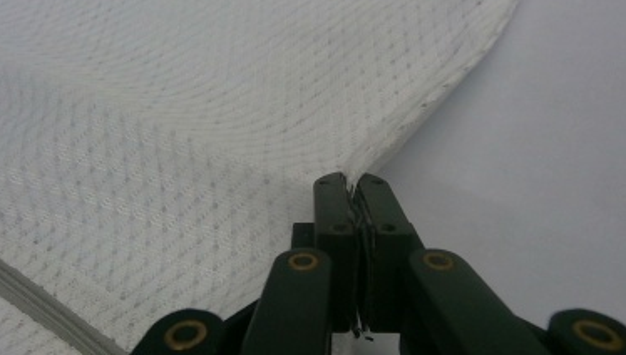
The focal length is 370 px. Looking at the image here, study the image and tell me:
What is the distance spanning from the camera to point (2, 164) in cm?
16.5

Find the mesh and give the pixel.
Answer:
(215, 149)

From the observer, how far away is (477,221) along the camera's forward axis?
0.461ft

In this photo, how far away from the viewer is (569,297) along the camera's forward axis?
0.416 ft

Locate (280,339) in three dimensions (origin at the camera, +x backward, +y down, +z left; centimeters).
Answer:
(-5.3, 2.4, 0.5)

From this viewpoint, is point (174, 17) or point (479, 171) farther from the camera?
point (174, 17)

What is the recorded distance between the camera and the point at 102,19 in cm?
19.7

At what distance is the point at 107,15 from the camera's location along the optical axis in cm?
19.8

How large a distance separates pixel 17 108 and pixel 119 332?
0.440ft

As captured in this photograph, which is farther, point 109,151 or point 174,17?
point 174,17

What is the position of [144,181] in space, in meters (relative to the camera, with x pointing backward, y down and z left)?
(-0.147, 0.002, 0.068)

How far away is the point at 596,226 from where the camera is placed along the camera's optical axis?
0.135 meters

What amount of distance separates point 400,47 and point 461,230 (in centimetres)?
8.2

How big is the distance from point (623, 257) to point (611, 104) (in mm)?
63

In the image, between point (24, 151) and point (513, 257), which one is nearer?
point (513, 257)

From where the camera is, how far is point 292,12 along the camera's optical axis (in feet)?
0.602

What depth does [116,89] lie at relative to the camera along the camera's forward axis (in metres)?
0.174

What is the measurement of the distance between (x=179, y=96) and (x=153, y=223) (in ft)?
0.213
